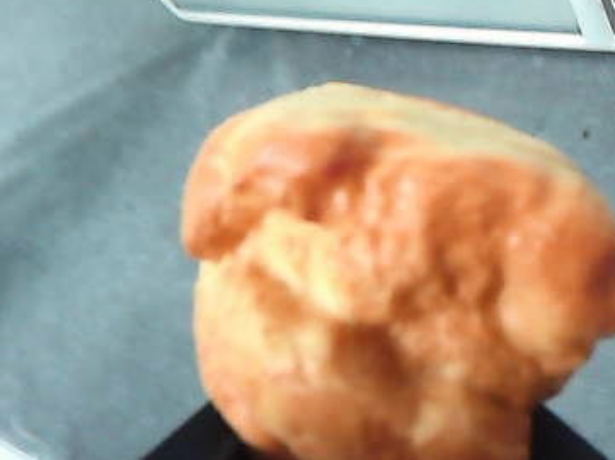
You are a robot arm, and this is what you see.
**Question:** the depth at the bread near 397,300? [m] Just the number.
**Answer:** 0.077

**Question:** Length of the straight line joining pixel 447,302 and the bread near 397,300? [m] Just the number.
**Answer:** 0.005

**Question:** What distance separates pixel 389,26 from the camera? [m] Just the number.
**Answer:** 0.433

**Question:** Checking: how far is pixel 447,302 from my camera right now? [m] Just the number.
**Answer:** 0.078

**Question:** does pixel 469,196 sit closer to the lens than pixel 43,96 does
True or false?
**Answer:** true

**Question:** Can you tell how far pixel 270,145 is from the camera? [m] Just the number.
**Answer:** 0.084

